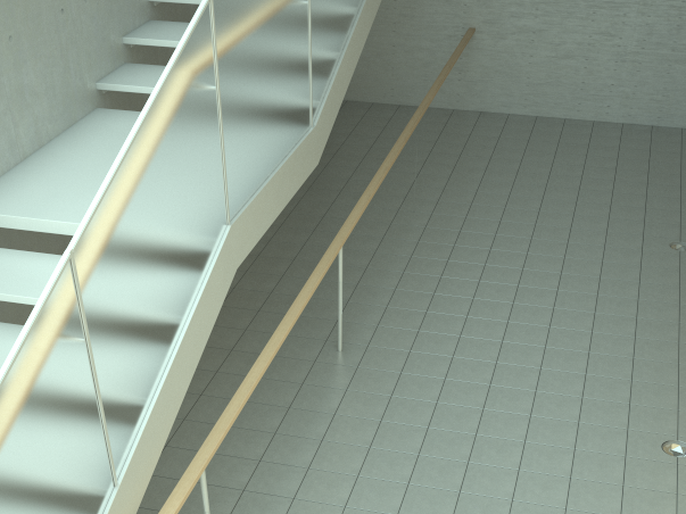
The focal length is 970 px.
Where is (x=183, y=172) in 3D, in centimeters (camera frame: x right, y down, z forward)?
(-70, -34, 459)

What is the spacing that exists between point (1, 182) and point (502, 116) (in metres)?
7.54

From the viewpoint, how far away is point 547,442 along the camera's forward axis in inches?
248

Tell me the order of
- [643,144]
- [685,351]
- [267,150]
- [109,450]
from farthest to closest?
[643,144], [685,351], [267,150], [109,450]

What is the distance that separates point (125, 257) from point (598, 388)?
4.03m

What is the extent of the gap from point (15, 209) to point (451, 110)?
7.73 metres

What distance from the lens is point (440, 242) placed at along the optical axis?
9.16 meters

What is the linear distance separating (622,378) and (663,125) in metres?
5.66

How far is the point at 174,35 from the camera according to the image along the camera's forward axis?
7.48 meters

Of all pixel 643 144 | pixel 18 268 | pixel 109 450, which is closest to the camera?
pixel 109 450

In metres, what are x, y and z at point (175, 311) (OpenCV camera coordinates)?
(-0.76, 0.24, 4.58)

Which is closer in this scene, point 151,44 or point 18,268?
point 18,268

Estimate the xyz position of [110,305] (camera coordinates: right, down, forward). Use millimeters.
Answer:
(-908, 184, 3935)

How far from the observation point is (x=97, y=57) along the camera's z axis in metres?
7.10

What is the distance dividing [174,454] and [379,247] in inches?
136

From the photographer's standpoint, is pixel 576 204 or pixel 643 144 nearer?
pixel 576 204

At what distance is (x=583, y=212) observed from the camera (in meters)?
9.80

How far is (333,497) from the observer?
18.9ft

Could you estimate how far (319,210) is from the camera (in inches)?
386

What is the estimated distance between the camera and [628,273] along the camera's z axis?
861cm

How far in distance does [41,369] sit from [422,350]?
14.2 feet

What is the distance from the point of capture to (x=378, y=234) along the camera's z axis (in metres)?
9.31

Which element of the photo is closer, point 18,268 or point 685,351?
point 18,268
